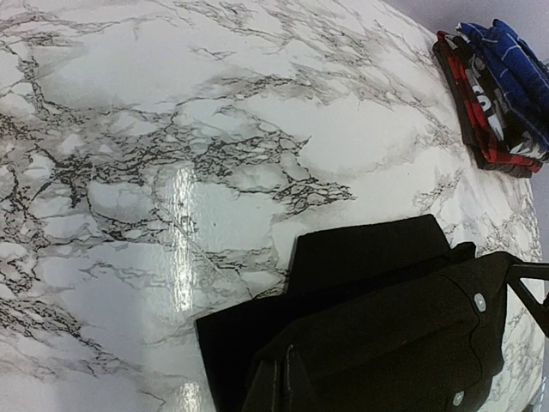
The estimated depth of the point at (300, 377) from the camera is 72 mm.
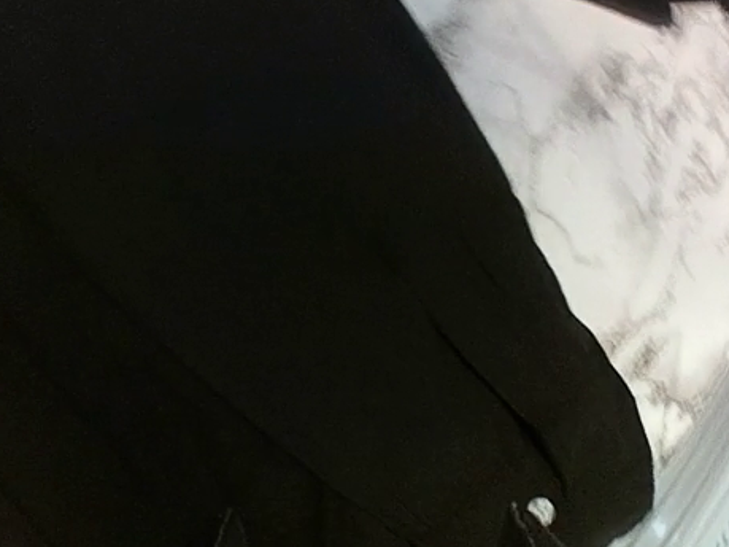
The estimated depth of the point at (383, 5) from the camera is 227 mm.
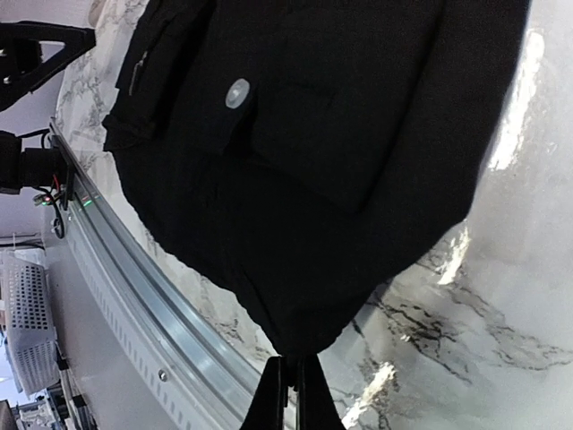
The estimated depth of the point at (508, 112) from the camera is 71 mm.
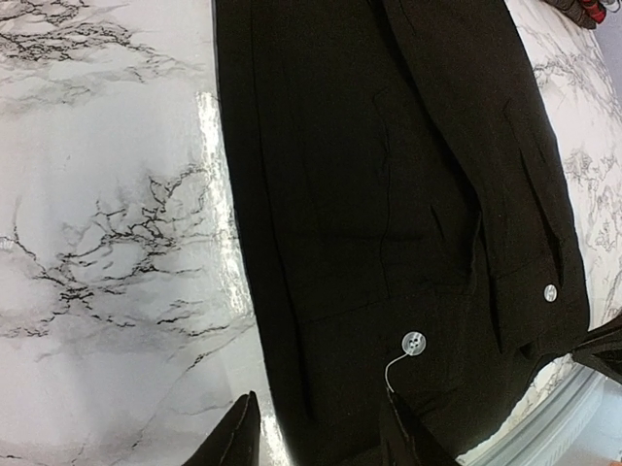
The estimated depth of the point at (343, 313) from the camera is 144 mm.
